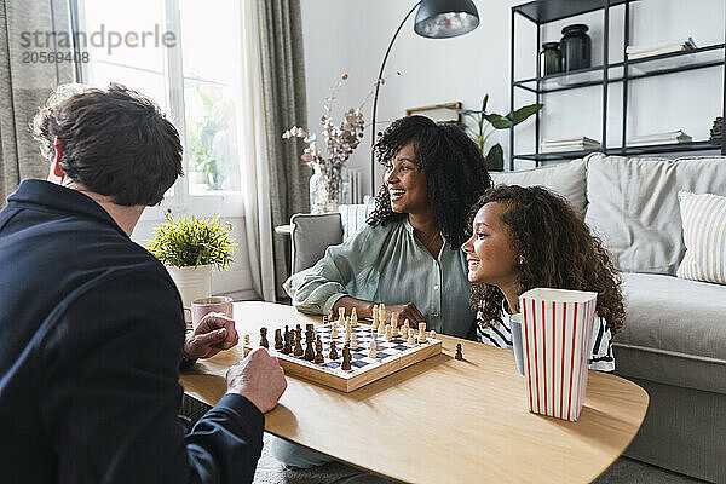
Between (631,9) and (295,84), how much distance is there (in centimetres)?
228

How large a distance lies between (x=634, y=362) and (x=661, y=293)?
10.0 inches

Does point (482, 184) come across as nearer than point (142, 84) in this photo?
Yes

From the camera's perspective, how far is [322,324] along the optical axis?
1345 mm

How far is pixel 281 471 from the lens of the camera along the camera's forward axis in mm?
1597

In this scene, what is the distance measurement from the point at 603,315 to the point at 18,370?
3.42ft

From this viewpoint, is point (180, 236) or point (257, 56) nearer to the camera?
point (180, 236)

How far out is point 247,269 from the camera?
13.1 ft

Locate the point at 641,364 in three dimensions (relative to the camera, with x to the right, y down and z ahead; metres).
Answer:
(0.82, 0.36, 1.59)

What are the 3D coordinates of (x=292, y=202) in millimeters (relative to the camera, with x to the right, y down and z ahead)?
(-533, -296, 4059)

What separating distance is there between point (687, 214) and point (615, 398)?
141 centimetres

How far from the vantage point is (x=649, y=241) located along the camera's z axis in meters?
2.15

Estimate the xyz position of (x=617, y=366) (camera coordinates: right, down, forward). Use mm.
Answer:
(777, 378, 1645)

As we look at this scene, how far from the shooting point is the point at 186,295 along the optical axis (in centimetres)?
149

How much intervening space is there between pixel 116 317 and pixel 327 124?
2.78 meters

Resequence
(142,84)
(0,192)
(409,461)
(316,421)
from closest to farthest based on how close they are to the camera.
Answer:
1. (409,461)
2. (316,421)
3. (0,192)
4. (142,84)

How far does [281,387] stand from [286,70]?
3472 mm

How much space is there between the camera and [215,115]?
3.81 metres

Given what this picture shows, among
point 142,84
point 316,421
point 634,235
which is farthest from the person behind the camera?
point 142,84

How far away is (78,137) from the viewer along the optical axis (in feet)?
2.37

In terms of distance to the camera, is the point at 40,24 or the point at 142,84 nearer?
the point at 40,24

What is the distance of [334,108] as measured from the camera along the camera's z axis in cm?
455

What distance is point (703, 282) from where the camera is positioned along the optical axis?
1.90 metres
